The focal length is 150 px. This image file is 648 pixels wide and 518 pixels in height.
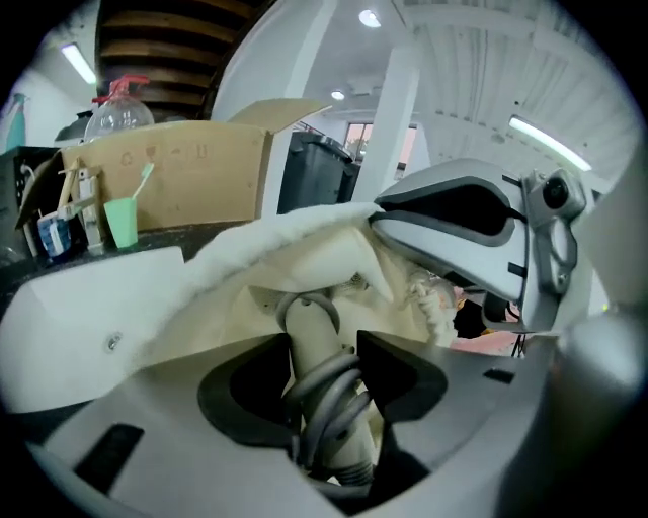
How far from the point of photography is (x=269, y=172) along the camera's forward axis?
0.65 m

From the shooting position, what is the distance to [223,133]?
0.876ft

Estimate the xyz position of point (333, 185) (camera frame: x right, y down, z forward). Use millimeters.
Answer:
(89, -560, 1112)

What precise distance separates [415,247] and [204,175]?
464 millimetres

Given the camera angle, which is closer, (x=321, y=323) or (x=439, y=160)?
(x=321, y=323)

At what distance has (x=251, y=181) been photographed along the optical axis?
0.41 m

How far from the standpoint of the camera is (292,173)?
873 millimetres

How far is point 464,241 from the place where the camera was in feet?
0.21

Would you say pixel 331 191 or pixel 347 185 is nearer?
pixel 331 191

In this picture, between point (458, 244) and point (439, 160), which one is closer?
point (458, 244)

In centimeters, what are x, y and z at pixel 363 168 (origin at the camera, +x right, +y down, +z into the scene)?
(35.2, -75.6, 115.5)

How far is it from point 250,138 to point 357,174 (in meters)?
1.21

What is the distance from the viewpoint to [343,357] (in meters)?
0.08

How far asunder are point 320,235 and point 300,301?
46mm

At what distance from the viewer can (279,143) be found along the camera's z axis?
59.9 cm

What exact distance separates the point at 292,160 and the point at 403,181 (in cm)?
95.4

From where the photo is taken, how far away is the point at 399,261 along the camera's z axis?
0.10 metres
